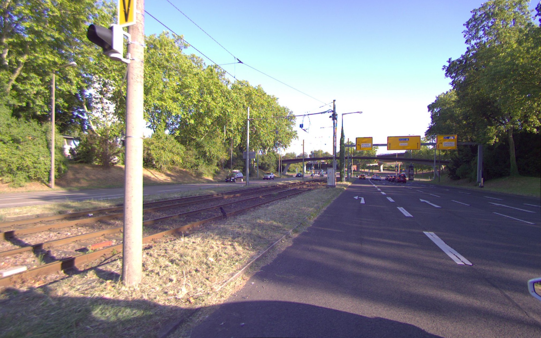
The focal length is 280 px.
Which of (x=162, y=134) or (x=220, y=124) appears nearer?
(x=162, y=134)

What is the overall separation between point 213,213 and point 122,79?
779 cm

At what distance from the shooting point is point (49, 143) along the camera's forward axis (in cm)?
2454

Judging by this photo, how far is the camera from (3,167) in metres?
21.5

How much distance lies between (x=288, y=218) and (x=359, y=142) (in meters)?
38.0

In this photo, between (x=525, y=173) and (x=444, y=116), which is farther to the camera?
(x=444, y=116)

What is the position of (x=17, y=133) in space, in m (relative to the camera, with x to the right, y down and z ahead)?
(-20.82, -2.97, 22.61)

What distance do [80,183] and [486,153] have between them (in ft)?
169

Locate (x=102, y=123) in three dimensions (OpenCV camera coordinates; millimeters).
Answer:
(-24094, -6509, 39210)

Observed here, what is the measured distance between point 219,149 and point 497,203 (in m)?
42.7

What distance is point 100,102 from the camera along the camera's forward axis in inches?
1315

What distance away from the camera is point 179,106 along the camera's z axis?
38447mm

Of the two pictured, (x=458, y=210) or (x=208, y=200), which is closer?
(x=458, y=210)

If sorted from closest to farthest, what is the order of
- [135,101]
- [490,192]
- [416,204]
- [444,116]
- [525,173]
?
1. [135,101]
2. [416,204]
3. [490,192]
4. [525,173]
5. [444,116]

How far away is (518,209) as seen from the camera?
40.7 feet

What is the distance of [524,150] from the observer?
3549 cm

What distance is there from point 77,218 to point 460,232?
10.8 meters

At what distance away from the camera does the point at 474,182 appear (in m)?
37.9

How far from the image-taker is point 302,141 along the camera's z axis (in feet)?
192

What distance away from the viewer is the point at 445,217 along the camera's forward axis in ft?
32.2

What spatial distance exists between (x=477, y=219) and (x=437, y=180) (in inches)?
2054

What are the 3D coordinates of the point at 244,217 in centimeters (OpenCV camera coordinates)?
(-83, 133, 834)

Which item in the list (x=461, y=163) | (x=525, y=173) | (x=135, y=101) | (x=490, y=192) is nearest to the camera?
(x=135, y=101)
